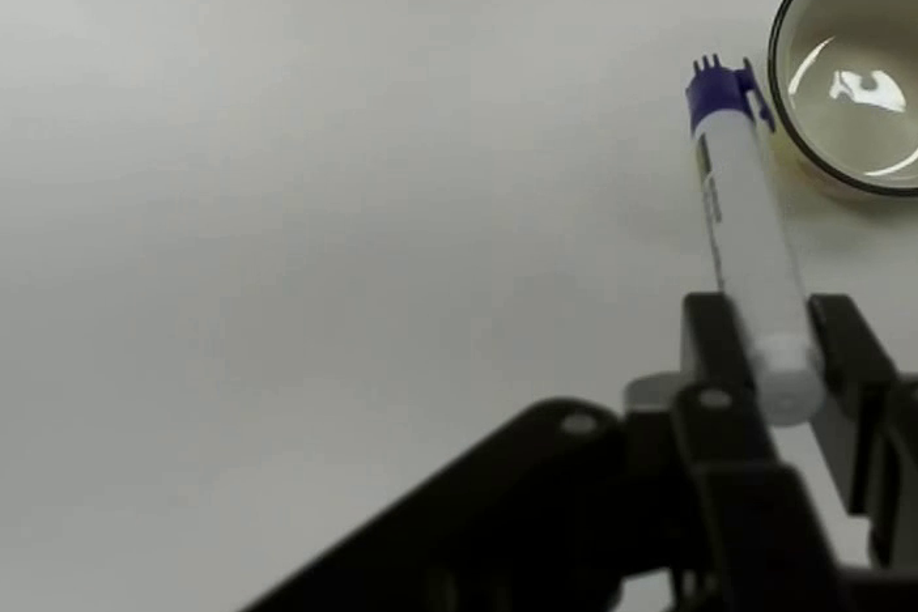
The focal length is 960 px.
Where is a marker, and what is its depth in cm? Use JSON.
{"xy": [756, 268], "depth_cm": 17.5}
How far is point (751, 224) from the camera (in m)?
0.187
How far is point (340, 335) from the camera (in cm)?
43.9
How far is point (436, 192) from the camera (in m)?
0.437
